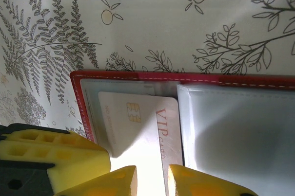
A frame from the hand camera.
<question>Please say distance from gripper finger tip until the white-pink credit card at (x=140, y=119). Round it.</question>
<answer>3 centimeters</answer>
